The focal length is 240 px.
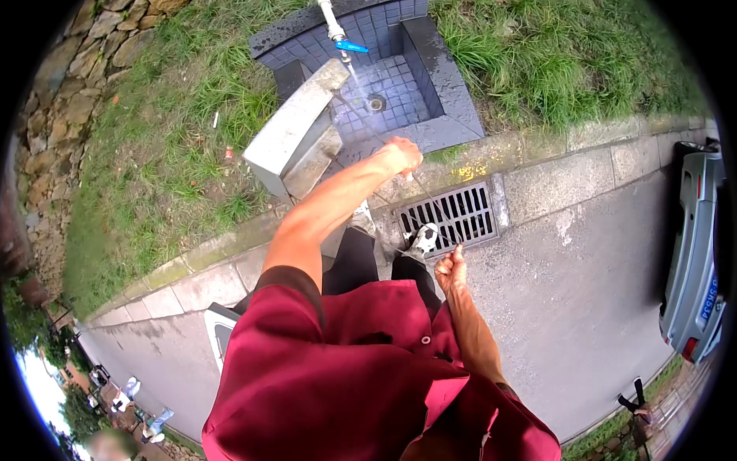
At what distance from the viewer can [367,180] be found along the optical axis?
345 millimetres

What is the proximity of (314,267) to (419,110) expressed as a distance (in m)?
0.96

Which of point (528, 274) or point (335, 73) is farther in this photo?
point (528, 274)

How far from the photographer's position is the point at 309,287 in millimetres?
228

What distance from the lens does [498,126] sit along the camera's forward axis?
93.5cm

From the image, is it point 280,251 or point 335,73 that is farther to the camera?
point 335,73

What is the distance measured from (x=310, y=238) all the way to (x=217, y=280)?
1.52 m

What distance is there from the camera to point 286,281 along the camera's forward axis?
224 mm

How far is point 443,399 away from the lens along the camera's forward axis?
168 millimetres

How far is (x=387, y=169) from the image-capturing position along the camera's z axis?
376 mm

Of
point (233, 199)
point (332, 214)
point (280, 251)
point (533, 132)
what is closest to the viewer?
point (280, 251)

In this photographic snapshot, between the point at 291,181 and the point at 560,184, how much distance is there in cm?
136.1

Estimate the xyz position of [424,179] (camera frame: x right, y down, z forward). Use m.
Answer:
(0.258, -0.237, 1.071)

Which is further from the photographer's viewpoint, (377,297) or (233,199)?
(233,199)

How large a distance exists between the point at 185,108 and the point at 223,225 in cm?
73.1

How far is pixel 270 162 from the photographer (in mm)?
423

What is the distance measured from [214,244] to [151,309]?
4.863 ft

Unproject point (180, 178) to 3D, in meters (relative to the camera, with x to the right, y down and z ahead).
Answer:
(-1.096, -0.318, 1.067)

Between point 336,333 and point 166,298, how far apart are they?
86.09 inches

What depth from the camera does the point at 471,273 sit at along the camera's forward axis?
1.21 m

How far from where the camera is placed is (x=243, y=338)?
0.572 ft

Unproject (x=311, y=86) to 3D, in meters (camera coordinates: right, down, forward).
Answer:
(-0.120, -0.311, 0.439)

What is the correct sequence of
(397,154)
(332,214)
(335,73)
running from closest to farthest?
(332,214) < (397,154) < (335,73)
